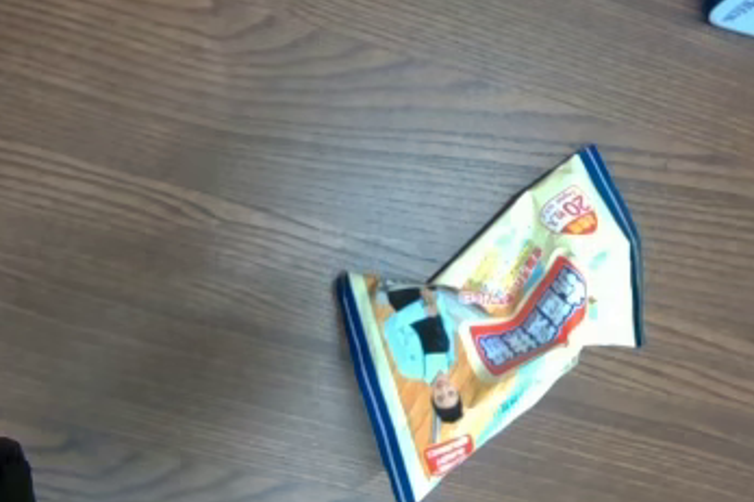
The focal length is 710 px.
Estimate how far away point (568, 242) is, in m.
0.439
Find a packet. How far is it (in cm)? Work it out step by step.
Pixel: (468, 340)
Opposite edges: (365, 396), (640, 250)
Span in the image = √((640 − 365)² + (396 − 250)²) = 311 px
Real span ≈ 19.6 cm
Distance from the camera = focal length × real span / span in the image = 710 × 19.6 / 311 = 44.7 cm
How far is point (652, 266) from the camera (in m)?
0.490
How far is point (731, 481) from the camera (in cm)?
49.5
